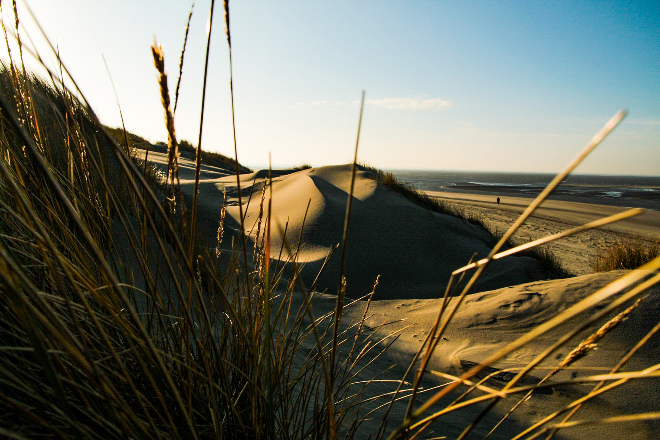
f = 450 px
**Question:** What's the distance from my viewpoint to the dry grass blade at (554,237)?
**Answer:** 54.7 centimetres, roughly.

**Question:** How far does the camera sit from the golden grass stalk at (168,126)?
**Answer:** Maybe 58.0 centimetres.

